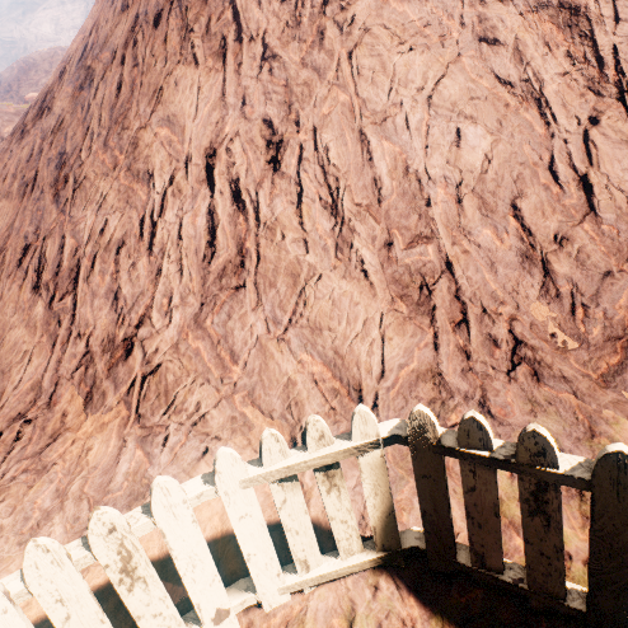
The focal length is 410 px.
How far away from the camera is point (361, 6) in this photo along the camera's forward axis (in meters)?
4.08

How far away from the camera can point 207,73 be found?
4.81m

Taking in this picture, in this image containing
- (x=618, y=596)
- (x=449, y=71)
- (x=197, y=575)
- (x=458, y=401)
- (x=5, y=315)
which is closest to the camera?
(x=618, y=596)

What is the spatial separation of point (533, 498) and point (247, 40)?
5210 mm

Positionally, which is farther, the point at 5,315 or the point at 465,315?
the point at 5,315

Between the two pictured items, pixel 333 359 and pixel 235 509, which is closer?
pixel 235 509

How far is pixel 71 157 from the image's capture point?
6.04 m

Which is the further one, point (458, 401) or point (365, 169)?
point (365, 169)

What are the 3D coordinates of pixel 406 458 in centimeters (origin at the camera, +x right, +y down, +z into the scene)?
(61, 96, 288)

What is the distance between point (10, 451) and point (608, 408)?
503cm

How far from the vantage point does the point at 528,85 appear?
3.65 metres

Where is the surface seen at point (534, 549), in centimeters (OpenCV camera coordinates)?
(92, 98, 186)

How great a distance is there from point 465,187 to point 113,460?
3.84 meters

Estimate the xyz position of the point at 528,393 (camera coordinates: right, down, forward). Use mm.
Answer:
(1480, 538, 2995)

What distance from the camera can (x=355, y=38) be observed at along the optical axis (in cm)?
405

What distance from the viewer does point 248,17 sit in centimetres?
466

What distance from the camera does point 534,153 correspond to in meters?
3.55

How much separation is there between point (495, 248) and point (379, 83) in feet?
6.53

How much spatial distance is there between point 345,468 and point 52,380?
3482 millimetres

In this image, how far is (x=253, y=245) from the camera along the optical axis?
3.98m

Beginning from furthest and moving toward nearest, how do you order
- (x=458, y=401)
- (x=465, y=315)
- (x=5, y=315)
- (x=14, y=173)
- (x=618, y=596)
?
(x=14, y=173)
(x=5, y=315)
(x=465, y=315)
(x=458, y=401)
(x=618, y=596)

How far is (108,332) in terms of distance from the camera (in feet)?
14.3

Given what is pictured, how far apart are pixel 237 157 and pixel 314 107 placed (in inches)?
38.8
